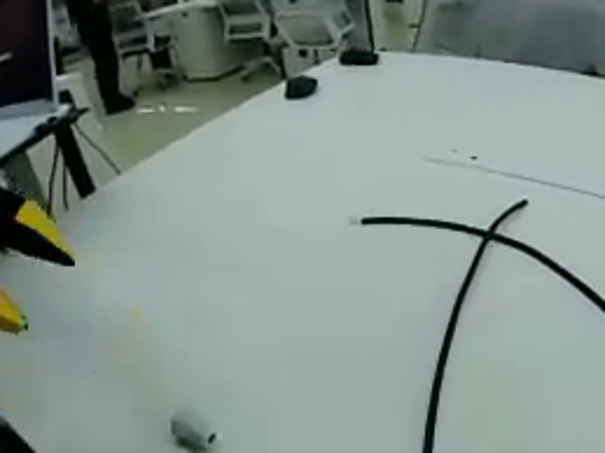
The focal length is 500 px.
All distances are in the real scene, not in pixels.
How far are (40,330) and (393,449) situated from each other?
0.378m

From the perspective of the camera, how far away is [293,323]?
419 millimetres

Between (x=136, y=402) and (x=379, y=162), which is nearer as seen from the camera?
(x=136, y=402)

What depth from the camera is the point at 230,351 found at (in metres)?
0.399

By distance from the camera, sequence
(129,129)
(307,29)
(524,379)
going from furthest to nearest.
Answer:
1. (129,129)
2. (307,29)
3. (524,379)

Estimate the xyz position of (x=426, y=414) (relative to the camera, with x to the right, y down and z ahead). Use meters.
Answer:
(0.088, 0.128, 0.318)

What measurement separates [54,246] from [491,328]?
330 mm

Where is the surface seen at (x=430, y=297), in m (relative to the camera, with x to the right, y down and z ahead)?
(0.113, 0.060, 0.420)

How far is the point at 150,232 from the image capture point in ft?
1.958

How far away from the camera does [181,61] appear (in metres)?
4.649

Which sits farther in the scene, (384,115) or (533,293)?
(384,115)

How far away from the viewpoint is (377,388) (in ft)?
1.130

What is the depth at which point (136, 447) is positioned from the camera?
324 millimetres

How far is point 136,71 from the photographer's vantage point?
16.250 feet

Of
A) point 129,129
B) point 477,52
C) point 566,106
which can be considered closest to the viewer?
point 566,106

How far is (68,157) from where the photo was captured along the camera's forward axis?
837 mm

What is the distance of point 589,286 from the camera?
1.317 feet

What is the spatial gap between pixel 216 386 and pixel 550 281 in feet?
1.023

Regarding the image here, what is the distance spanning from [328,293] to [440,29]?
1.147 m

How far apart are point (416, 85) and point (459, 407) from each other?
77.7 cm

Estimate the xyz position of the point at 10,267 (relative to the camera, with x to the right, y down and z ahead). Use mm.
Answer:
(-400, 43, 593)

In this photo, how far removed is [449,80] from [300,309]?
73.4 centimetres

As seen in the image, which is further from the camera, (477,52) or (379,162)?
(477,52)
